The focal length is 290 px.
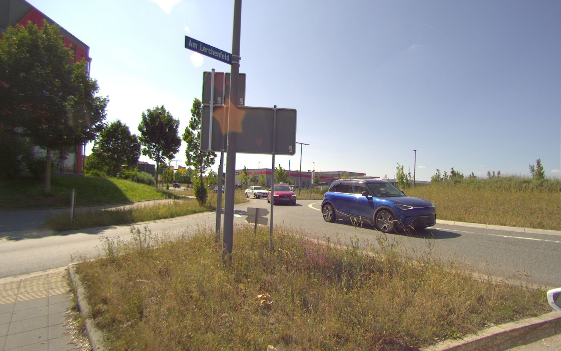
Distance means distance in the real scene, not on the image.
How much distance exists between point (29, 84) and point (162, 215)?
785 cm

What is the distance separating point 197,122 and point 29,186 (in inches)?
586

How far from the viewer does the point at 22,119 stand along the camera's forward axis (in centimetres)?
1233

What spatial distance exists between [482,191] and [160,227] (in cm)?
1586

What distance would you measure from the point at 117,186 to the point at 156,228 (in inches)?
542

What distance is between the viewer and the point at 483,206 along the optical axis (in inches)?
504

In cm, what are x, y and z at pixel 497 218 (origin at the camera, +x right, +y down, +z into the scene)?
(811, 147, 1085)

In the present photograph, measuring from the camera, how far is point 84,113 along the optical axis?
1375cm

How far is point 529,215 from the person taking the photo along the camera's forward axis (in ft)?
36.5

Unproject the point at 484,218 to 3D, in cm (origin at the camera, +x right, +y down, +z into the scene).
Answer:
(745, 147, 1063)

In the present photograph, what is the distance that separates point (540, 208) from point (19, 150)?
25771 millimetres

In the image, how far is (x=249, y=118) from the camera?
569 centimetres

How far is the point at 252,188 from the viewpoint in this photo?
32658 millimetres

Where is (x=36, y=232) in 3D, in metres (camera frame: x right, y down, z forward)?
(-6.80, 1.44, 7.94)

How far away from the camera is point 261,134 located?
574 cm

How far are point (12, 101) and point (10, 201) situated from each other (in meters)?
5.50

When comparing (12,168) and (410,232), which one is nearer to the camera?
(410,232)

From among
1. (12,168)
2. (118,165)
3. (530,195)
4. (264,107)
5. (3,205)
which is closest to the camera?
(264,107)

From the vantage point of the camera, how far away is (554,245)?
271 inches

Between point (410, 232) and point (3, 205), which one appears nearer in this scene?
point (410, 232)

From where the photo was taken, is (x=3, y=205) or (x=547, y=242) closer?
(x=547, y=242)

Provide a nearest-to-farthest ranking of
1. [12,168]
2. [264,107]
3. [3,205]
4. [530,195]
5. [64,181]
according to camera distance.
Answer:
[264,107] < [3,205] < [530,195] < [12,168] < [64,181]

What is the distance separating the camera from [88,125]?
595 inches
